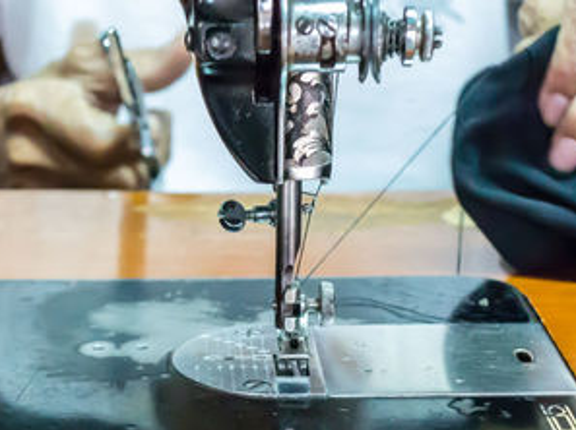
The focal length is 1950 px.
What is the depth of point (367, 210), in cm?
67.8
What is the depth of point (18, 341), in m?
0.566
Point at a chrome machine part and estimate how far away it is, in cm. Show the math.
Position in the image: (379, 359)
Opposite edges: (173, 363), (569, 370)
Size in the image = sqrt((569 - 173)^2 + (370 - 363)^2) = 396 px
True size: about 11.2 cm
Distance from the camera = focal length * true size / size in the image = 1950 * 11.2 / 396 = 55.2 cm
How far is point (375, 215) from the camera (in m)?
0.675
